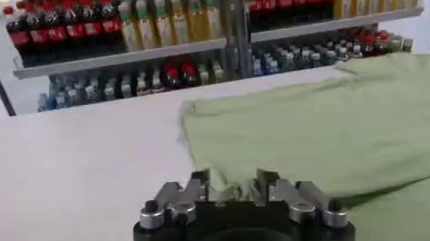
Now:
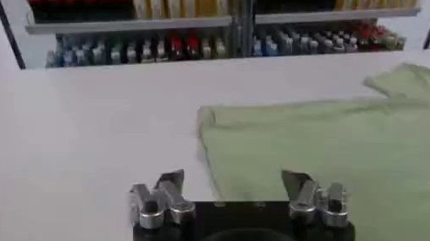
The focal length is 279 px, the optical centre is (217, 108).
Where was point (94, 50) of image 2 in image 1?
[87, 88]
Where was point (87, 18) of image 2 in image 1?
[77, 55]
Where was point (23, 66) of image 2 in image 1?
[13, 113]
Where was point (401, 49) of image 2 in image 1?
[409, 51]
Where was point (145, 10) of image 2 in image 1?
[136, 41]
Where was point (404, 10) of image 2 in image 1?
[406, 11]
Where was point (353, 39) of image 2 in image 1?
[357, 47]
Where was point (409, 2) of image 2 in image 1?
[410, 3]
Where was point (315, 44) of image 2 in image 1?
[318, 56]
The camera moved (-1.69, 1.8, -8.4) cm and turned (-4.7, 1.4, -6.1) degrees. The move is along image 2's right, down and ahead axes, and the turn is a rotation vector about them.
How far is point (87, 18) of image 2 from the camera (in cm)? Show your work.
In image 1: (77, 55)
Lens distortion: small
Corrected for the turn = (77, 55) rotated by (4.7, -1.4, 6.1) degrees = (73, 14)
Shift in x = 73 − 87 = -14 px
Pixels from centre = 73 − 217 = -144 px
Depth = (focal length × move right − pixels from centre × move ahead) ÷ shift = (279 × (-1.69) − (-144) × (-8.4)) ÷ (-14) = (-471.51 − 1209.6) ÷ (-14) = -1681.11 ÷ (-14) = 120.1 cm
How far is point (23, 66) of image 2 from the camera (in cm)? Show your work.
In image 1: (13, 113)
Lens distortion: small
Corrected for the turn = (13, 113) rotated by (4.7, -1.4, 6.1) degrees = (3, 67)
Shift in x = 3 − 23 = -20 px
Pixels from centre = 3 − 217 = -214 px
Depth = (focal length × move right − pixels from centre × move ahead) ÷ shift = (279 × (-1.69) − (-214) × (-8.4)) ÷ (-20) = (-471.51 − 1797.6) ÷ (-20) = -2269.11 ÷ (-20) = 113.5 cm
